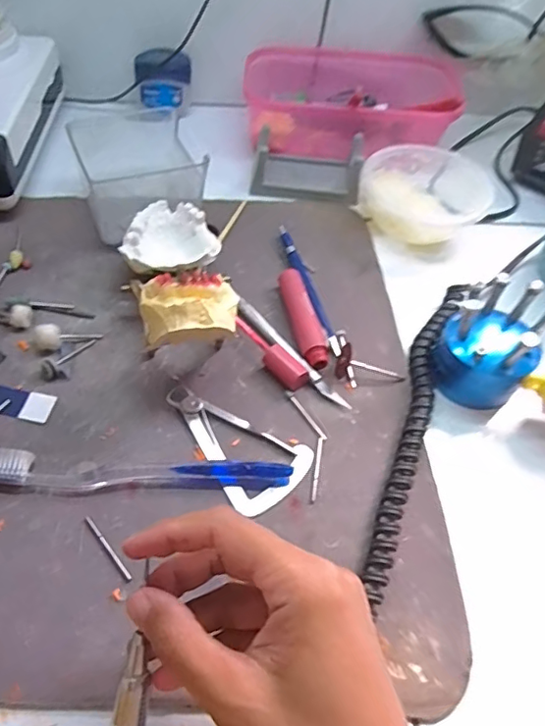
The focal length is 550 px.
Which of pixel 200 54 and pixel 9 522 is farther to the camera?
pixel 200 54

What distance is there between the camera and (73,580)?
27.5cm

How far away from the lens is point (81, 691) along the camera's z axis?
0.244 m

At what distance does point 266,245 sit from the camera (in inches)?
18.15

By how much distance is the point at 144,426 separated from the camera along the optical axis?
0.340 metres

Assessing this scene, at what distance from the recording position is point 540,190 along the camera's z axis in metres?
0.556

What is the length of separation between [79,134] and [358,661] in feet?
1.511

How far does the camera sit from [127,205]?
0.428 meters

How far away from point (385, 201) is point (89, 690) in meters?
0.403

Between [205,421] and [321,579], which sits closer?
[321,579]

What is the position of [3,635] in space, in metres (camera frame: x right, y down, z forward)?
(-0.136, 0.138, 0.253)

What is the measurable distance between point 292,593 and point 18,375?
0.250m

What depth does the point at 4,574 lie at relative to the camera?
269 mm

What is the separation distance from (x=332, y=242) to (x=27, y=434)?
29.3cm

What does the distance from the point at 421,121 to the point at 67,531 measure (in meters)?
0.453

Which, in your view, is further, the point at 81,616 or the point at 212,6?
the point at 212,6

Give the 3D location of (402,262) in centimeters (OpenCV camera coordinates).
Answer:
(10.3, -8.1, 47.5)

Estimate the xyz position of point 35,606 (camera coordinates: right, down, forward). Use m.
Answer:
(-0.123, 0.127, 0.263)

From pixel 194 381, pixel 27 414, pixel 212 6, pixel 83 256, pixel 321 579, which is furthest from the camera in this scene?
pixel 212 6

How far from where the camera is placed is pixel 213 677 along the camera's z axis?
18.6 cm

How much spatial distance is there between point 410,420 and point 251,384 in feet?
0.341

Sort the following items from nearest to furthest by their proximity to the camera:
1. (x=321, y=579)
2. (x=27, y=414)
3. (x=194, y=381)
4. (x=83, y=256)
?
(x=321, y=579)
(x=27, y=414)
(x=194, y=381)
(x=83, y=256)

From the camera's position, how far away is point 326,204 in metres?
0.511
